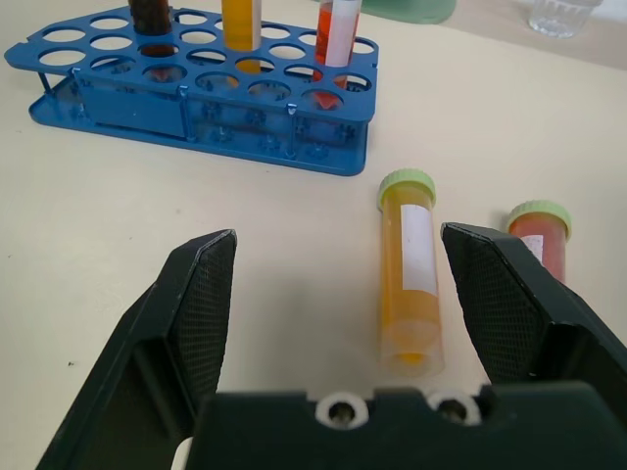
Is the breadth of the yellow tube at pixel (409, 304) smaller than 0.01 metres? True or false?
false

From this vantage point, how far off is the yellow tube at pixel (409, 304)?
Roughly 0.183 metres.

